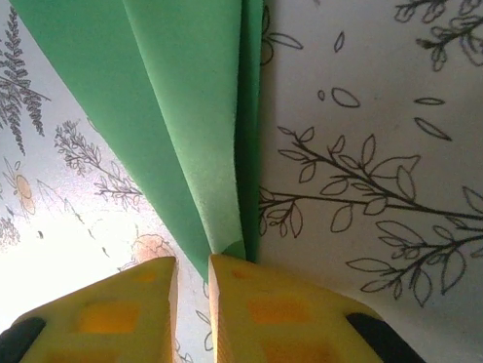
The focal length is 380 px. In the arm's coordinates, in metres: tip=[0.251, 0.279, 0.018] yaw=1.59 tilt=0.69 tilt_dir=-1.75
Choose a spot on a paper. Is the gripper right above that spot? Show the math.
Paper: pixel (176, 41)
Going straight down, the gripper lands at: (206, 262)
Error right in the image ≈ -0.005 m
Error up in the image ≈ 0.056 m
Image right, in the arm's axes = (cos(yaw), sin(yaw)) = (cos(1.59), sin(1.59)) = (-0.019, 1.000)
Image up, in the arm's axes = (-sin(yaw), cos(yaw)) = (-1.000, -0.019)
Move = error right · image right + error up · image up = -0.005 · (-0.019, 1.000) + 0.056 · (-1.000, -0.019) = (-0.056, -0.006) m
New position = tip + move = (0.251, 0.279) + (-0.056, -0.006) = (0.195, 0.273) m
Length of the move = √((-0.056)² + (-0.006)²) = 0.056 m
Lined up (within 0.02 m)? 0.056 ≥ 0.02, so no
